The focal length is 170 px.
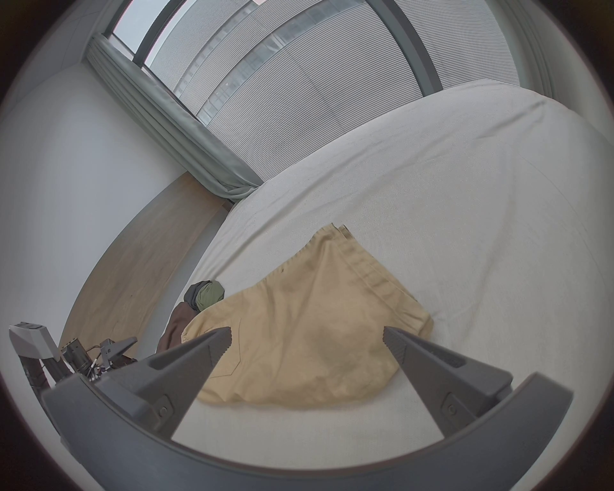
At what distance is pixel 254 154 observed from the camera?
107.1 centimetres

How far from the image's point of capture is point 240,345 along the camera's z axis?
24.4 centimetres

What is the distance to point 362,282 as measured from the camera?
0.711 feet

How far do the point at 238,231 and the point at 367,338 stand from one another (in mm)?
710

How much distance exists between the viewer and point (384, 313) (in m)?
0.163

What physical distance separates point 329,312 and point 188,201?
1220 mm

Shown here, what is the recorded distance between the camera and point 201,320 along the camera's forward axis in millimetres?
329

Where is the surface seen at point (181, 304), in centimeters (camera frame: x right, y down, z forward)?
(-43.6, 20.4, 47.4)

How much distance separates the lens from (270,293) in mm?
300

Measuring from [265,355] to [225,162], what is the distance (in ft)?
3.939

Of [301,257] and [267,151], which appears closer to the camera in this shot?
[301,257]

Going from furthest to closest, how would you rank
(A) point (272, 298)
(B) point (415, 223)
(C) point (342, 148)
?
(C) point (342, 148), (A) point (272, 298), (B) point (415, 223)

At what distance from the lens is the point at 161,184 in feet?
2.846

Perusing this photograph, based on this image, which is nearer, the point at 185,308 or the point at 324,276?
the point at 324,276

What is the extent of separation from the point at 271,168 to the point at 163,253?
0.915 m

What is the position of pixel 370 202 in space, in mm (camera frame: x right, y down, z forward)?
(129, -88, 313)

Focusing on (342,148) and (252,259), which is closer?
(252,259)

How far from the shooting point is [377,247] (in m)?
0.240

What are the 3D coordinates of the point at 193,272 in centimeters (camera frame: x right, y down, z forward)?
(-62.1, 14.6, 80.2)

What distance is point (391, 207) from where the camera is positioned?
27.0cm

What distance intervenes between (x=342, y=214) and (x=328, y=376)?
290mm

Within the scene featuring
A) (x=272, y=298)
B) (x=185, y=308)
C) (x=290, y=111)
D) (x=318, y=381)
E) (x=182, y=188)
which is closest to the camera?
(x=318, y=381)

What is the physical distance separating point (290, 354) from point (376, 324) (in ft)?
0.354
